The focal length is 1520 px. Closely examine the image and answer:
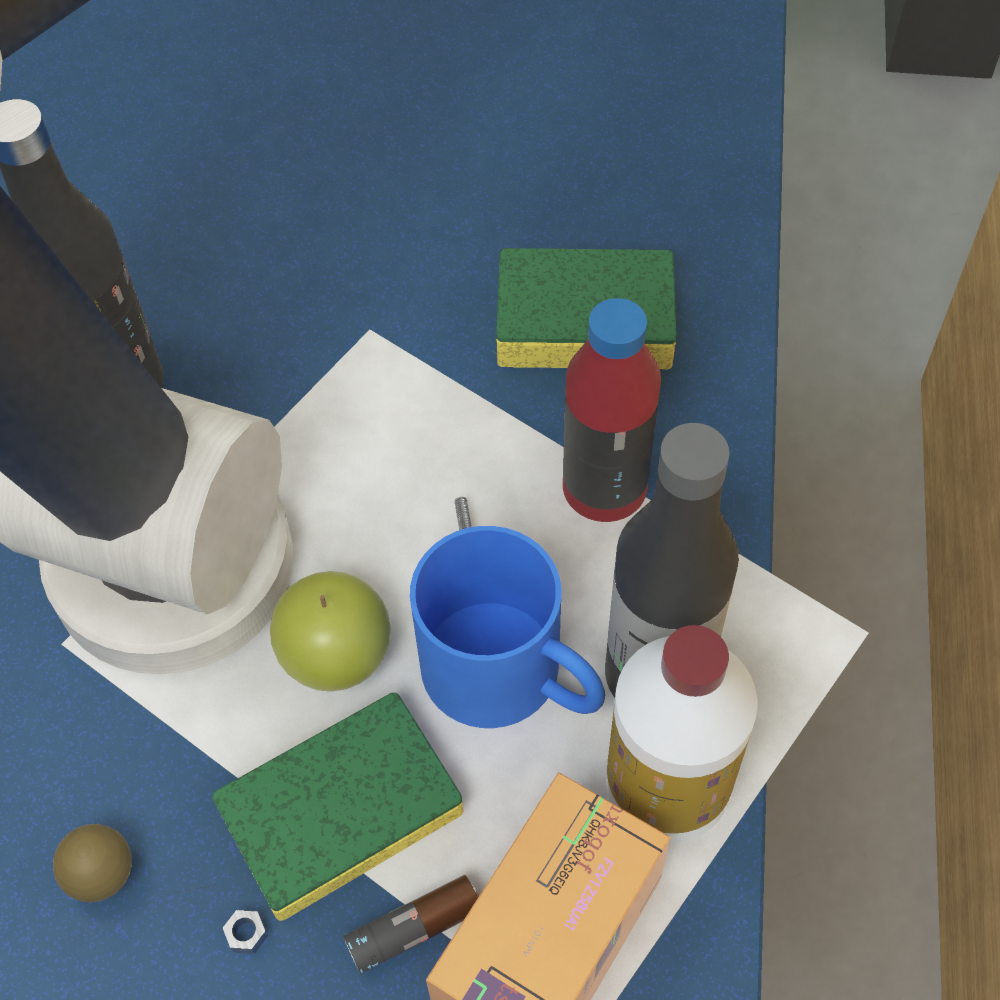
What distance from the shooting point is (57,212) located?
818 mm

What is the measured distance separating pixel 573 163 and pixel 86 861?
576 millimetres

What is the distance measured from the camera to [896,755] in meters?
1.706

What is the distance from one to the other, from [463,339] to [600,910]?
0.408m

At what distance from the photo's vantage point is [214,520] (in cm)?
78.2

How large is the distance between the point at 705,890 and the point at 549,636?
0.520 ft

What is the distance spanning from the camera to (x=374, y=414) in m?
0.959

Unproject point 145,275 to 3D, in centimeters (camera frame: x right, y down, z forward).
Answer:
(-23.8, -15.1, 102.1)

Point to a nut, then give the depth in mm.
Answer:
(237,922), 788 mm

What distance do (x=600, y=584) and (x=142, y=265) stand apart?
38.9 centimetres

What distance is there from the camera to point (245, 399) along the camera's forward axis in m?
0.967

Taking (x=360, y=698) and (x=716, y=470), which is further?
(x=360, y=698)

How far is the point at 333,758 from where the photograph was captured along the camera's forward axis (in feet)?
2.673

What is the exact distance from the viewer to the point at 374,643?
0.827 metres

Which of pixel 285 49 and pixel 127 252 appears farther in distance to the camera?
pixel 285 49

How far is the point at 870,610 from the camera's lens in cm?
179.9

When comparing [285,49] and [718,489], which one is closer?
[718,489]

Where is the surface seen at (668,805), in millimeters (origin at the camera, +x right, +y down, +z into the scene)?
(85, 154, 764)
